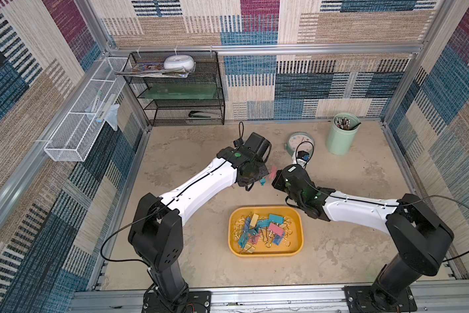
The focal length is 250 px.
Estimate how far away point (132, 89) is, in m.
1.090
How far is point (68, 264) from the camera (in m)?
0.757
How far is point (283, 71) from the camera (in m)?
1.062
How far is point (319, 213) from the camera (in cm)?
65.7
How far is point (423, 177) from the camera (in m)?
1.012
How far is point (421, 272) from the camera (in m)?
0.474
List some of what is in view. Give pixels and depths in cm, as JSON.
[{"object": "yellow plastic storage box", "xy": [254, 231], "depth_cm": 83.7}, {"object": "white wire mesh basket", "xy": [72, 141], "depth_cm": 71.2}, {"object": "white round device", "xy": [178, 61], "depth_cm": 90.9}, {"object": "black wire mesh shelf", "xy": [176, 87], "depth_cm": 109.1}, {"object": "magazines on shelf", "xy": [142, 69], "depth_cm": 92.8}, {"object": "pens in holder", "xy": [344, 123], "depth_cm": 97.7}]
